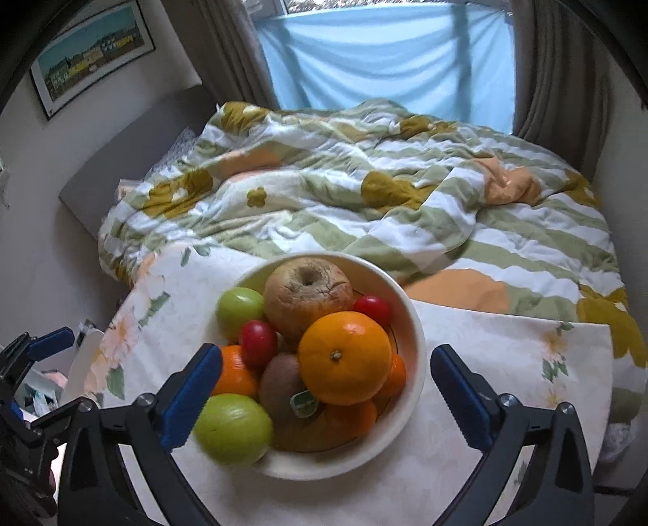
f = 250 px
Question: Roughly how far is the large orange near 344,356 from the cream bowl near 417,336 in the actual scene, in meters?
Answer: roughly 0.07m

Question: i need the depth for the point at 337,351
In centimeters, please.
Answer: It's 13cm away.

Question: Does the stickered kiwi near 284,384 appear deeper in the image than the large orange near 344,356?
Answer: yep

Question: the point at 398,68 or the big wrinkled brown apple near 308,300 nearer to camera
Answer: The big wrinkled brown apple near 308,300 is closest.

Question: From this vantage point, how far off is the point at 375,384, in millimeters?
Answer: Roughly 131mm from the viewpoint.

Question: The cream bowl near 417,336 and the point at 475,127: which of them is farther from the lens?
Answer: the point at 475,127

